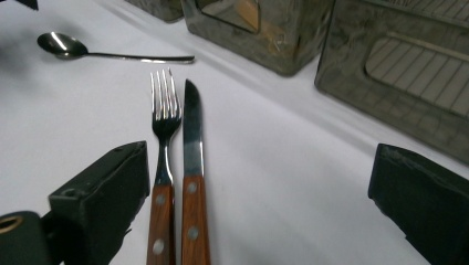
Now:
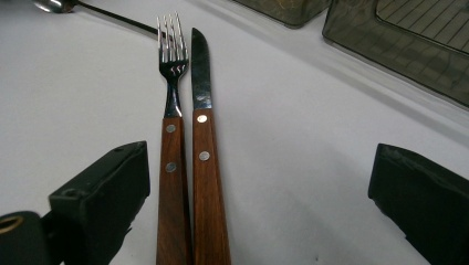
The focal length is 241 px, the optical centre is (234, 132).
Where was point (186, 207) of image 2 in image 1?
out of view
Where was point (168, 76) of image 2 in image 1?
[161, 135]
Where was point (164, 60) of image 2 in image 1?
[157, 119]
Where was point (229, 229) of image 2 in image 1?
out of view
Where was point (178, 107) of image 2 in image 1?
[169, 170]
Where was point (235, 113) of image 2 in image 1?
[226, 175]
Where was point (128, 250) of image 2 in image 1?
out of view
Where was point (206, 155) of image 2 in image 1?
[195, 230]
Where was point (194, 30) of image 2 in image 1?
[187, 82]
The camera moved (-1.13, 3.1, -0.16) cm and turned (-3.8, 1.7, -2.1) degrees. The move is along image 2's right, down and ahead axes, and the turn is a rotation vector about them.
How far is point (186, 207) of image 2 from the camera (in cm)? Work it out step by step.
Match in image 1: out of view, so can't triangulate
Depth: about 12.0 cm
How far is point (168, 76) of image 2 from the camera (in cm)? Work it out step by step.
Match in image 1: (161, 135)
Lens distortion: small
Corrected for the turn = (161, 135) rotated by (3.8, -1.7, 2.1) degrees = (153, 116)
Shift in y = 116 - 76 = 40 px
Pixels from centre = 116 - 132 = -16 px
Depth = (focal length * move down - pixels from centre * move ahead) / shift = (241 * 3.1 - (-16) * (-0.16)) / 40 = (747.1 - 2.56) / 40 = 744.54 / 40 = 18.6 cm
